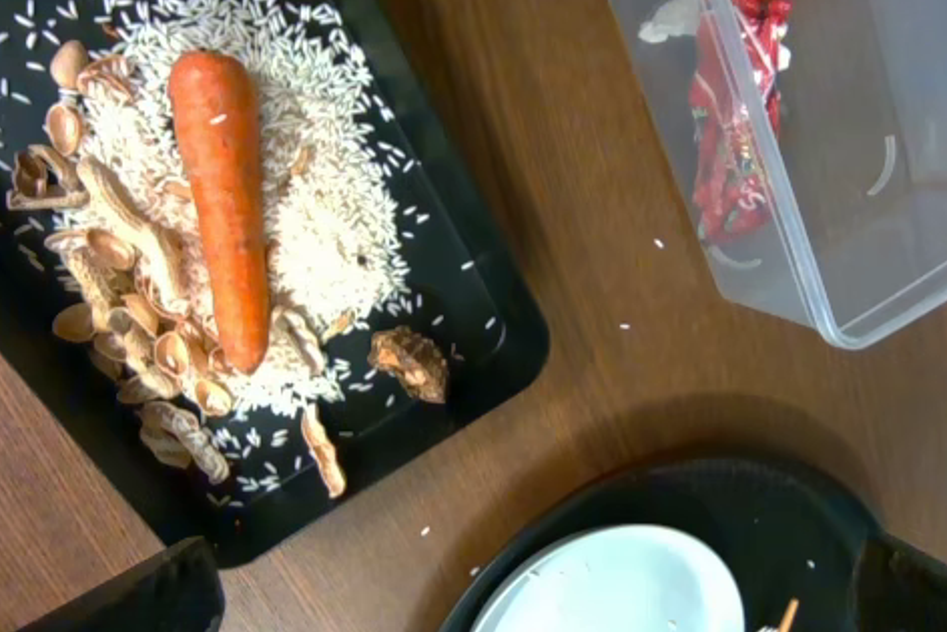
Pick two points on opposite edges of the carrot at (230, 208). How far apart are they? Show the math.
Real size ≈ 12.8 cm
Opposite edges: (206, 52), (256, 367)
Apparent size = √((256 − 206)² + (367 − 52)²) = 319 px
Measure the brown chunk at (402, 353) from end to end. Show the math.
Real size ≈ 4.2 cm
Opposite edges: (375, 333), (446, 386)
Apparent size = √((446 − 375)² + (386 − 333)²) = 89 px
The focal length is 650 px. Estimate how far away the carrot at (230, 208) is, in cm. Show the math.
Depth = focal length × real size ÷ apparent size = 650 × 12.8 ÷ 319 = 26.1 cm
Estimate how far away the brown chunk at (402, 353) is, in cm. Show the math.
Depth = focal length × real size ÷ apparent size = 650 × 4.2 ÷ 89 = 30.7 cm
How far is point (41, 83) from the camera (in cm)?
25.2
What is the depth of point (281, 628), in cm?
32.9
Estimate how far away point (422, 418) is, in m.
0.32
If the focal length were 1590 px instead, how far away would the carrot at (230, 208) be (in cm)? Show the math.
Depth = focal length × real size ÷ apparent size = 1590 × 12.8 ÷ 319 = 63.8 cm
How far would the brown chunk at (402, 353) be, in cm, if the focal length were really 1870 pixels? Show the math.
Depth = focal length × real size ÷ apparent size = 1870 × 4.2 ÷ 89 = 88.2 cm
